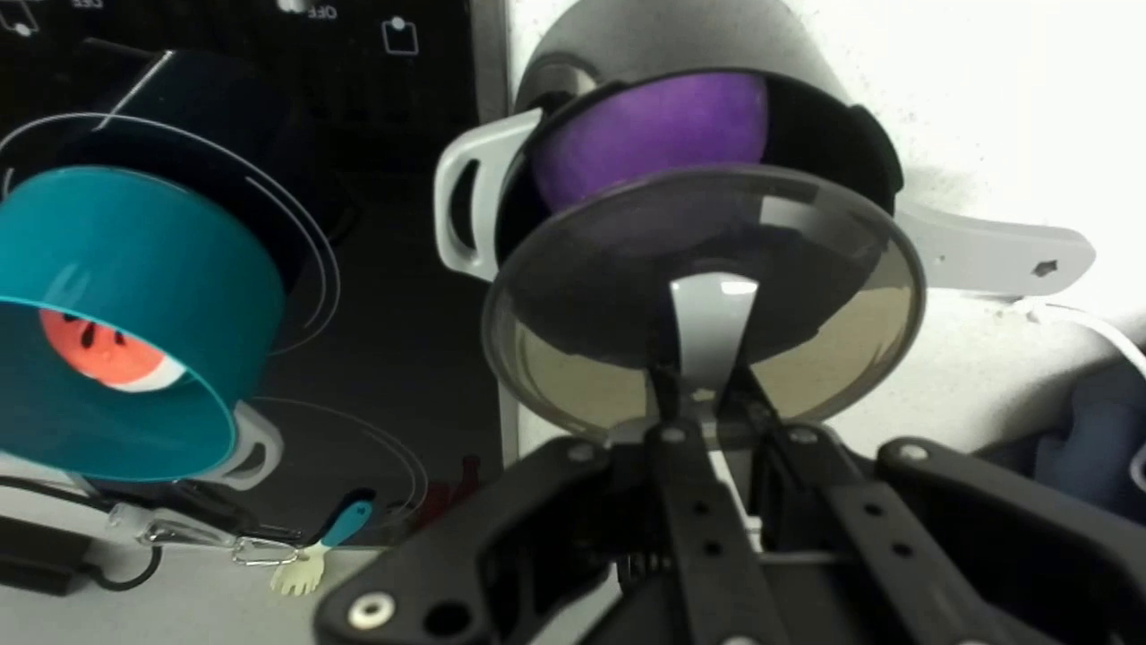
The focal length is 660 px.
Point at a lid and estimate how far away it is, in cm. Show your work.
Pixel: (726, 265)
Edges: (485, 313), (922, 282)
Size in the image = √((922 - 485)² + (313 - 282)²) = 438 px
Real size ≈ 10.3 cm
Distance from the camera = focal length × real size / size in the image = 660 × 10.3 / 438 = 15.5 cm
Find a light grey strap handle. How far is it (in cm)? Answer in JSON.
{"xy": [487, 146], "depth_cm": 17.2}
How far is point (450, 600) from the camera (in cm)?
8.6
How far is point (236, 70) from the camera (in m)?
0.230
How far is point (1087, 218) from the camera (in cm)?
28.3
